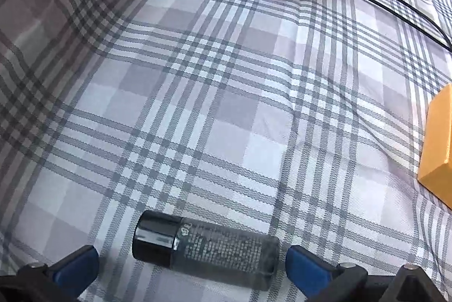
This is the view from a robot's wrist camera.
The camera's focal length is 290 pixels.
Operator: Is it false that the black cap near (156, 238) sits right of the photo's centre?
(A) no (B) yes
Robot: (B)
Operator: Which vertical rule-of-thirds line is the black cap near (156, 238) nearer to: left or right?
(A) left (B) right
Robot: (A)
